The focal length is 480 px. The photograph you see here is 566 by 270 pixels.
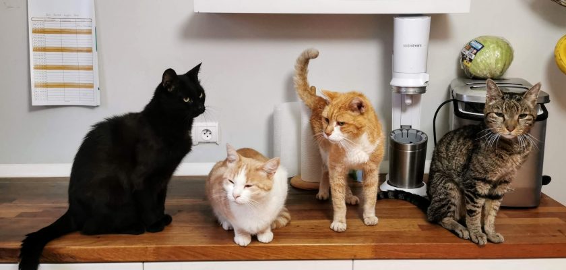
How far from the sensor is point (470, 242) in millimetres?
1314

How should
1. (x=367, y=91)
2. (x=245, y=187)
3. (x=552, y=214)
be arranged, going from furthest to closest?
(x=367, y=91) → (x=552, y=214) → (x=245, y=187)

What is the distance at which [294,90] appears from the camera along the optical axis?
183 centimetres

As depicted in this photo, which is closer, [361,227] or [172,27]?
[361,227]

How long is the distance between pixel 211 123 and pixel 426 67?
820 millimetres

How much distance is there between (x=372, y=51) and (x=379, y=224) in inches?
26.6

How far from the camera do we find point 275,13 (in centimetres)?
163

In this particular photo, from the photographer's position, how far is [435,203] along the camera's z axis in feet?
4.69

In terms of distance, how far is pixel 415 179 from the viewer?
1.68 meters

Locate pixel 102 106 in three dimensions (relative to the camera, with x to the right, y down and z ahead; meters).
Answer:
(-0.68, -0.11, 1.82)

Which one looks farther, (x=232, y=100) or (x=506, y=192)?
(x=232, y=100)

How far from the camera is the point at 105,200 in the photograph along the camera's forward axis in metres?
1.33

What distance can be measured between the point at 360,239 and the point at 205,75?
2.81 ft

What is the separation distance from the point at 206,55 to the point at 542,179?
1.27m

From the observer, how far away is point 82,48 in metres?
1.75

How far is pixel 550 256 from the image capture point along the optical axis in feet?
4.33

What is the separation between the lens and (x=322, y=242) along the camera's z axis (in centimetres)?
132

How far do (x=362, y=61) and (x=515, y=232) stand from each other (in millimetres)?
783

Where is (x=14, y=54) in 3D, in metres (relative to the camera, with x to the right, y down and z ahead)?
(-0.98, -0.29, 1.77)

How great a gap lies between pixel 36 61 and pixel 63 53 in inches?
4.1

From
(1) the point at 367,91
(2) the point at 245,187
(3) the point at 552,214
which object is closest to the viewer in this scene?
(2) the point at 245,187

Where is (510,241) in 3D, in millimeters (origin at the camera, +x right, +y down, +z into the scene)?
(618, 290, 1316)

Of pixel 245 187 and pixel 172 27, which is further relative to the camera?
pixel 172 27
